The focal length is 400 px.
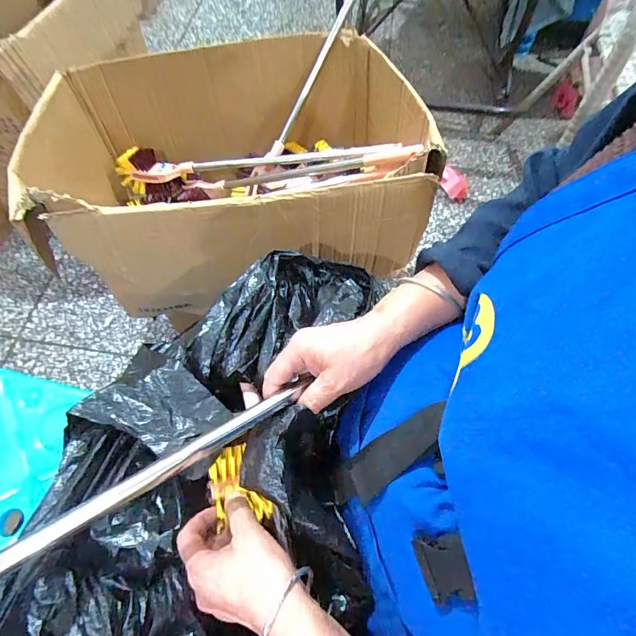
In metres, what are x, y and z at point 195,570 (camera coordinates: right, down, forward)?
(-0.092, 0.189, 0.292)

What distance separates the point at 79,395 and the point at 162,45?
4.933ft

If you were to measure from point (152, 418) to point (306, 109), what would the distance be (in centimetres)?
66.1

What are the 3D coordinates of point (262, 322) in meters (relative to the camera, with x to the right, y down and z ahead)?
(-0.058, 0.005, 0.417)

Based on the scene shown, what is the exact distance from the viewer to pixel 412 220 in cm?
58.8

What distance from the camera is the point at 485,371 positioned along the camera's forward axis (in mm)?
192

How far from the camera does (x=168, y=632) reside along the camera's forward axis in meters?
0.305

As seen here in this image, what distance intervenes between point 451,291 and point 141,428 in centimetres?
29.6

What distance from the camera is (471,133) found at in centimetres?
130.7

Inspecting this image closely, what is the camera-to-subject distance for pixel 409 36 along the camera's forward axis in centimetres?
160.8

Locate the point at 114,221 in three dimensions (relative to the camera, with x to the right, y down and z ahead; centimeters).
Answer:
(-25.5, -12.1, 49.9)

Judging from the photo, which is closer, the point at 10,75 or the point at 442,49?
the point at 10,75

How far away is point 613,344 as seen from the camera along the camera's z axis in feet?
0.473

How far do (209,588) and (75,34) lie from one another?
0.963 metres

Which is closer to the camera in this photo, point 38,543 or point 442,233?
point 38,543

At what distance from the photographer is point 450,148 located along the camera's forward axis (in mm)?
1270

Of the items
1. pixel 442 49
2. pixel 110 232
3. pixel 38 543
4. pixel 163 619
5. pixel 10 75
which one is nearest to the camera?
pixel 38 543

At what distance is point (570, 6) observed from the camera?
1.235 m

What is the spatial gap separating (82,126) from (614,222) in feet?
2.582

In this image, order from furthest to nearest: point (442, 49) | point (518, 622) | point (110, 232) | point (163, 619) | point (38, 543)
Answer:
point (442, 49)
point (110, 232)
point (163, 619)
point (38, 543)
point (518, 622)

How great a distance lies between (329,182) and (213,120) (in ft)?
1.017

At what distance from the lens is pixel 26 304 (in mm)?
946

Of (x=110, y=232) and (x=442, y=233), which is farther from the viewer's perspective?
(x=442, y=233)
